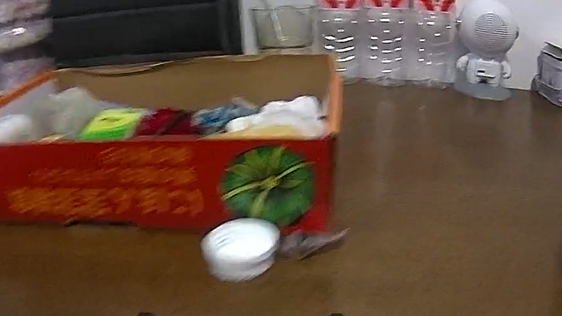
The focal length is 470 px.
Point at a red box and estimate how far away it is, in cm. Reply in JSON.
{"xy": [140, 193], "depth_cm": 30.6}
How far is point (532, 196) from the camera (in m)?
0.33
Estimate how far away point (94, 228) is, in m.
0.33
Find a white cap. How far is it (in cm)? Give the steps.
Position in the image: (241, 248)
Edge pixels: (204, 260), (281, 239)
Span in the image = √((281 − 204)² + (260 − 239)²) = 80 px
True span ≈ 4.7 cm
Depth = focal length × true span / span in the image = 470 × 4.7 / 80 = 27.6 cm
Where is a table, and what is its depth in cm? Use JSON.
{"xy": [430, 212], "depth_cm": 31.9}
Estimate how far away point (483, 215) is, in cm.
31.1
